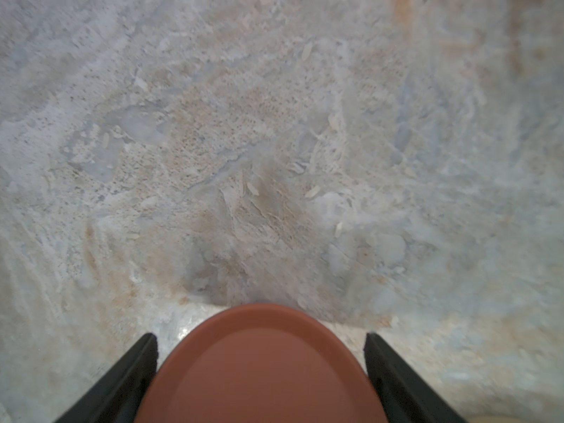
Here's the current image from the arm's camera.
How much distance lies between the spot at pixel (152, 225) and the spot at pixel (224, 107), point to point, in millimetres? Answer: 59 mm
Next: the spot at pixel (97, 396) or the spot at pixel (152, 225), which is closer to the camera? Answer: the spot at pixel (97, 396)
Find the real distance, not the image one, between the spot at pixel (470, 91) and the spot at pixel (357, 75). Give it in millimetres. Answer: 42 mm
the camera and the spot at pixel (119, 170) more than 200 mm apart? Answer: no
